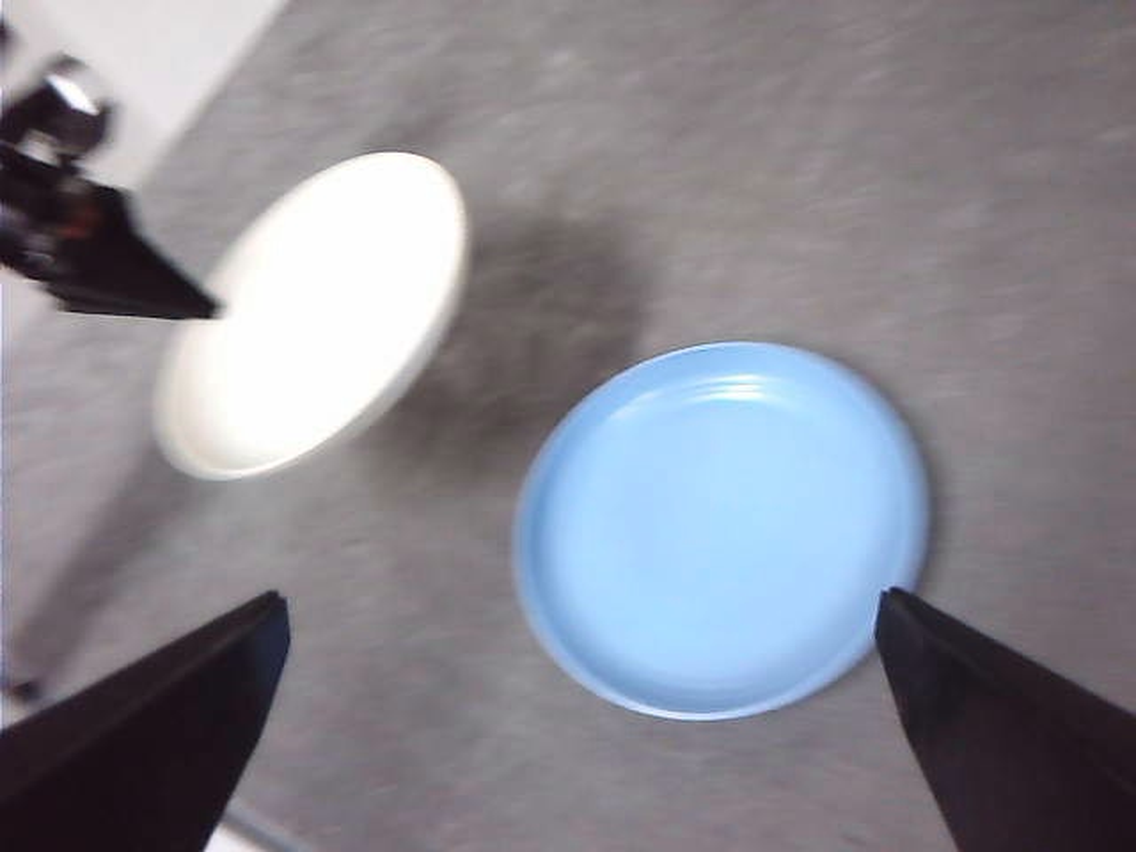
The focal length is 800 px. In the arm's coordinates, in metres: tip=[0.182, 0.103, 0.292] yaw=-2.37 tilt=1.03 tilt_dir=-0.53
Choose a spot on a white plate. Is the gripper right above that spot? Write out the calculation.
White plate: at (338, 288)
Where the gripper would land: (846, 846)
Error right in the image ≈ -0.207 m
Error up in the image ≈ 0.268 m
Image right, in the arm's axes = (cos(yaw), sin(yaw)) = (cos(-2.37), sin(-2.37)) = (-0.717, -0.697)
Image up, in the arm's axes = (-sin(yaw), cos(yaw)) = (0.697, -0.717)
Move = error right * image right + error up * image up = -0.207 * (-0.717, -0.697) + 0.268 * (0.697, -0.717) = (0.335, -0.048) m
Goal = tip + move = (0.182, 0.103) + (0.335, -0.048) = (0.517, 0.055) m
Distance to move = sqrt(0.335^2 + (-0.048)^2) = 0.338 m
Lined up (within 0.02 m)? 0.338 >= 0.02, so no
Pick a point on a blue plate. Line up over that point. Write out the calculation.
Blue plate: at (723, 510)
Where the gripper would land: (846, 846)
Error right in the image ≈ -0.032 m
Error up in the image ≈ 0.154 m
Image right, in the arm's axes = (cos(yaw), sin(yaw)) = (cos(-2.37), sin(-2.37)) = (-0.717, -0.697)
Image up, in the arm's axes = (-sin(yaw), cos(yaw)) = (0.697, -0.717)
Move = error right * image right + error up * image up = -0.032 * (-0.717, -0.697) + 0.154 * (0.697, -0.717) = (0.130, -0.088) m
Goal = tip + move = (0.182, 0.103) + (0.130, -0.088) = (0.312, 0.015) m
Distance to move = sqrt(0.130^2 + (-0.088)^2) = 0.157 m
Lined up already (within 0.02 m)? 0.157 >= 0.02, so no
